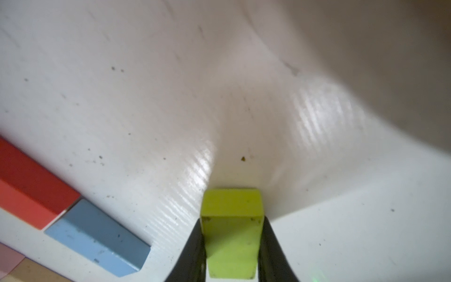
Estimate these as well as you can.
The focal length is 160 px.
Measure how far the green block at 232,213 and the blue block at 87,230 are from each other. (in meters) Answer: approx 0.097 meters
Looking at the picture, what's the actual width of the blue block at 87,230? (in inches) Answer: I'd estimate 1.2 inches.
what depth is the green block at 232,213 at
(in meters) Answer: I'd estimate 0.074 meters.
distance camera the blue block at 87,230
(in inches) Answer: 3.9 inches, roughly.
